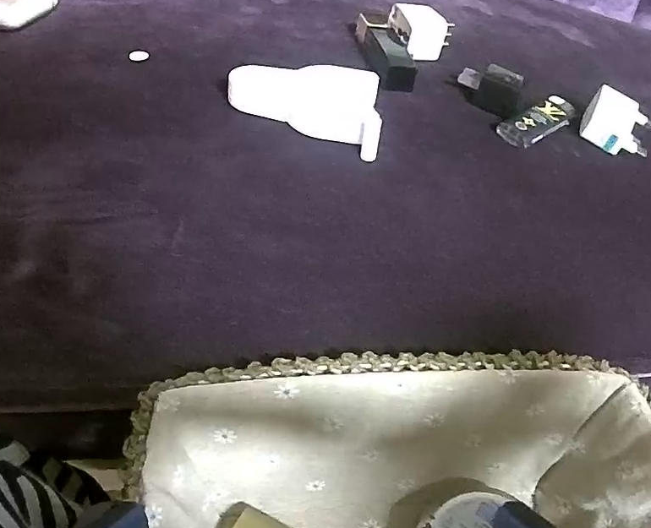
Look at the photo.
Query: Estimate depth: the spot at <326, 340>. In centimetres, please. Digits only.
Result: 25.3
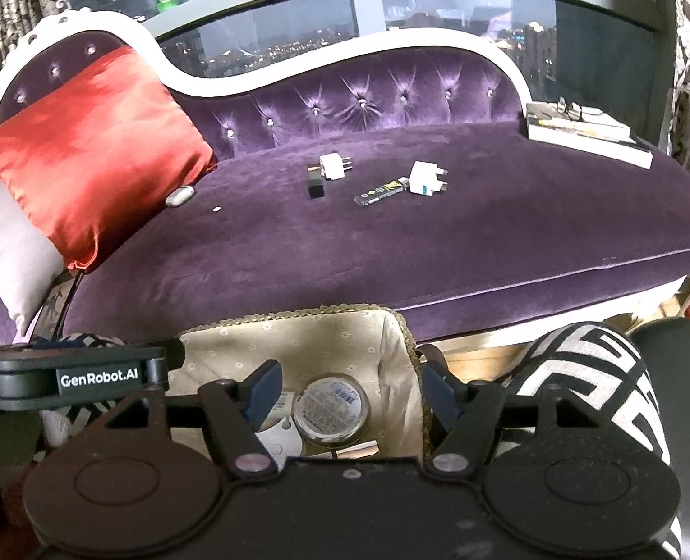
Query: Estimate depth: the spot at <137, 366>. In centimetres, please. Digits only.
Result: 11.0
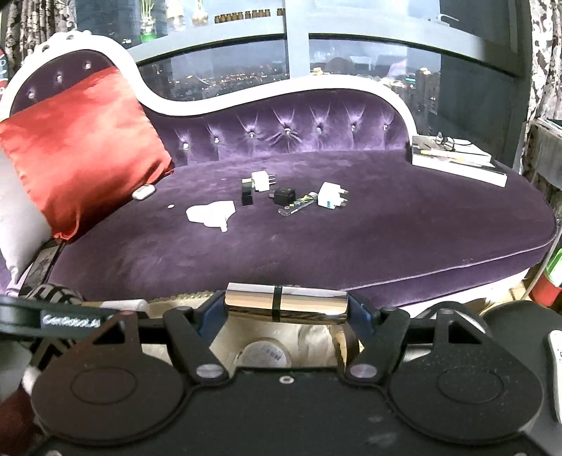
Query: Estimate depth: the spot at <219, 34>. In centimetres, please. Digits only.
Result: 66.4
